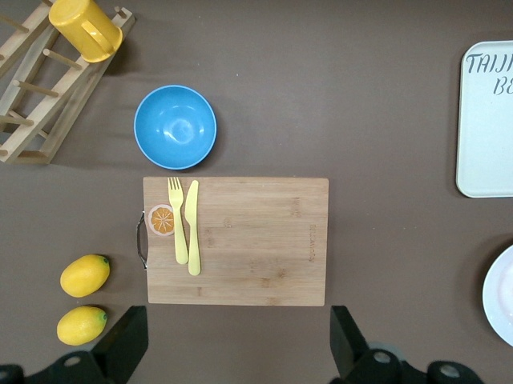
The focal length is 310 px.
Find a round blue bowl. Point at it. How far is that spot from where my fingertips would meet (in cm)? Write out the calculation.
Where the fingertips would meet: at (239, 312), depth ~ 16.4 cm
Round blue bowl: at (175, 127), depth ~ 53.8 cm
Ahead = object depth - fingertip depth = 53.8 - 16.4 = 37.4 cm
Right of the fingertips ~ -13.5 cm
Down from the fingertips ~ -18.0 cm
Total distance = sqrt(ahead**2 + right**2 + down**2) = sqrt(37.4**2 + (-13.5)**2 + (-18.0)**2) = 43.6 cm
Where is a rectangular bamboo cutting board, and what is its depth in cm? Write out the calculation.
Location: (256, 240)
Opposite edges: (147, 239), (326, 242)
Apparent size = sqrt((326 - 147)**2 + (242 - 239)**2) = 179 px
Real size ~ 32.3 cm
Depth = focal length * real size / apparent size = 310 * 32.3 / 179 = 55.9 cm
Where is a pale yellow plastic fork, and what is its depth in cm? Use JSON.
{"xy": [178, 226], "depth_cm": 55.2}
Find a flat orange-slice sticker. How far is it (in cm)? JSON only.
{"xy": [161, 220], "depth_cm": 55.5}
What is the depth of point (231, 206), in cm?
55.2
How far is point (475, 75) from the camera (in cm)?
53.0
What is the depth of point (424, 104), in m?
0.538
